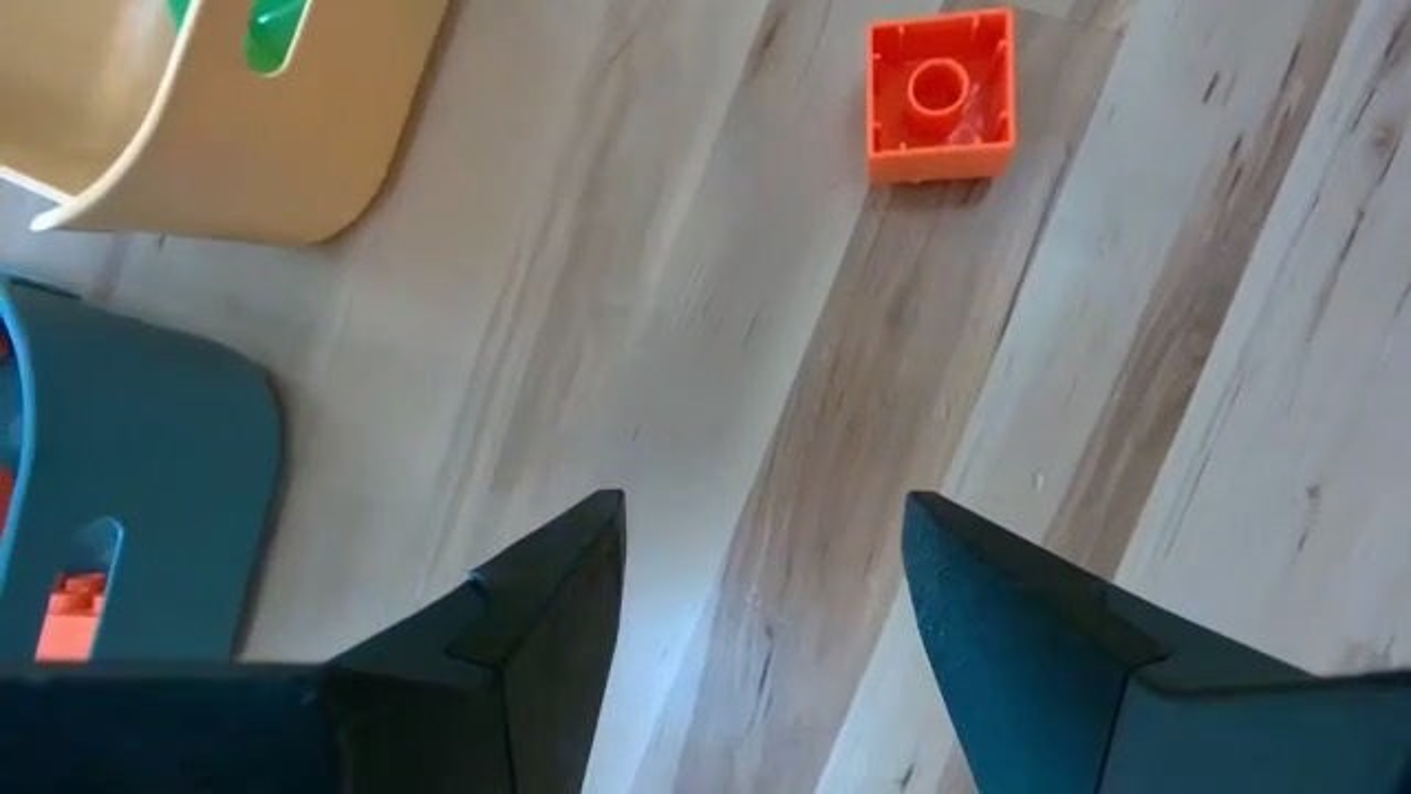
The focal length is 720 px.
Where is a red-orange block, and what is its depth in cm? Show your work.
Position in the image: (942, 133)
Edges: (866, 98), (1014, 94)
Apparent size = sqrt((1014 - 866)^2 + (98 - 94)^2) = 148 px
Physical size ≈ 3.2 cm
Distance = focal length * physical size / apparent size = 720 * 3.2 / 148 = 15.6 cm
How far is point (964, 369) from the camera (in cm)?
17.7
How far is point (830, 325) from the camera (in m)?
0.185
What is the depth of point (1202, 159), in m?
0.167
